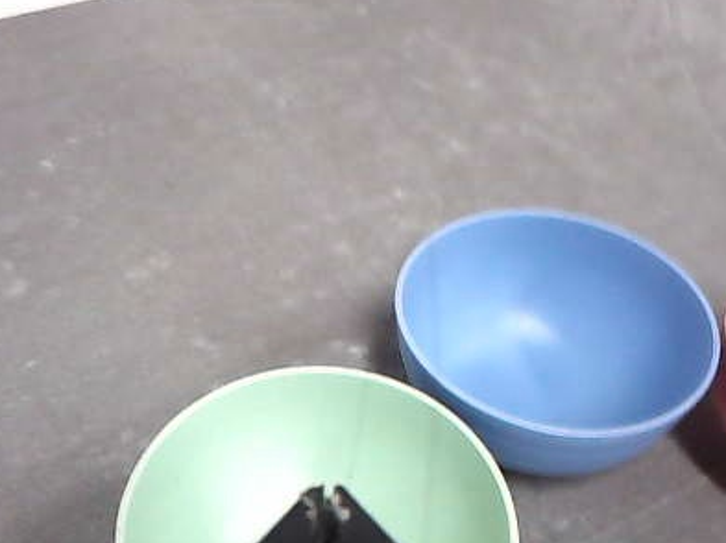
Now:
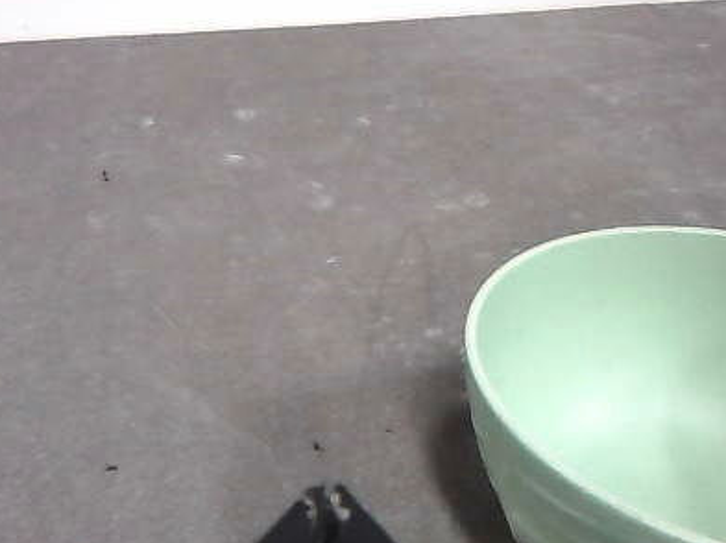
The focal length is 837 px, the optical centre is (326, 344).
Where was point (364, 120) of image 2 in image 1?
[48, 165]
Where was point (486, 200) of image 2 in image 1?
[169, 259]
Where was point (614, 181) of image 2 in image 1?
[279, 215]
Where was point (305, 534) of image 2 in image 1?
on the gripper
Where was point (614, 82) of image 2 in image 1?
[281, 76]
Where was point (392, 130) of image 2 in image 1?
[76, 175]
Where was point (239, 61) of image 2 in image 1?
out of view
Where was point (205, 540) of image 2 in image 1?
out of view
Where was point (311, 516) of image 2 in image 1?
on the gripper
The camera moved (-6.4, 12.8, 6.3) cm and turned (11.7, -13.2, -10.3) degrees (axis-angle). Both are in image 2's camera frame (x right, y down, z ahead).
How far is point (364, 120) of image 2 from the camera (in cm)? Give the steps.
In image 1: (48, 165)
Lens distortion: small
With the camera's turn undone = (48, 165) rotated by (-11.7, 13.2, 10.3) degrees = (273, 316)
Disparity in y = 316 − 120 = 196 px
Pixels from centre = 316 − 344 = -28 px
Depth = (focal length × move down − pixels from centre × move ahead) / disparity = (837 × 12.8 − (-28) × 6.3) / 196 = (10713.6 − (-176.4)) / 196 = 10890 / 196 = 55.6 cm
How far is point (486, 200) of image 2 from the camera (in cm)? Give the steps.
In image 1: (169, 259)
Lens distortion: small
With the camera's turn undone = (169, 259) rotated by (-11.7, 13.2, 10.3) degrees = (365, 421)
Disparity in y = 421 − 200 = 221 px
Pixels from centre = 421 − 344 = 77 px
Depth = (focal length × move down − pixels from centre × move ahead) / disparity = (837 × 12.8 − 77 × 6.3) / 221 = (10713.6 − 485.1) / 221 = 10228.5 / 221 = 46.3 cm
